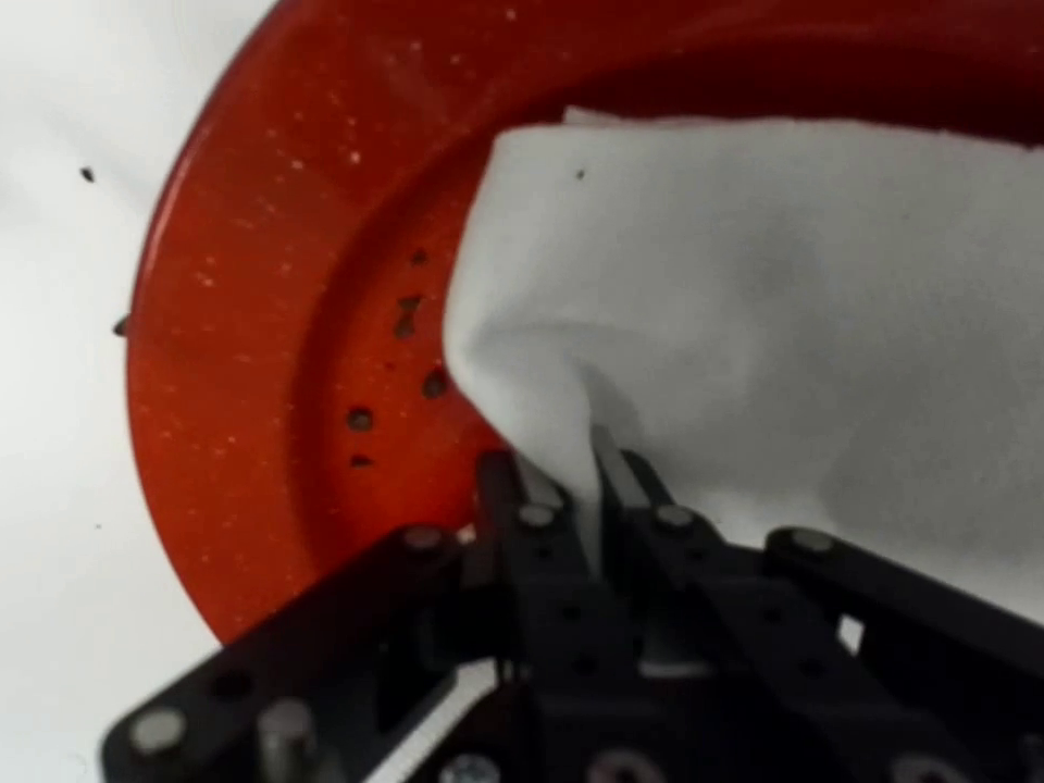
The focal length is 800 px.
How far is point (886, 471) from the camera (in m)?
0.156
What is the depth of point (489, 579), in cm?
12.3
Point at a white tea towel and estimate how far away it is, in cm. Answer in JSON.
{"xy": [791, 295], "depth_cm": 14.6}
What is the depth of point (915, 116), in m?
0.131
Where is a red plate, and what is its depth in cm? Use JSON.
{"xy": [307, 226], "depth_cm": 14.4}
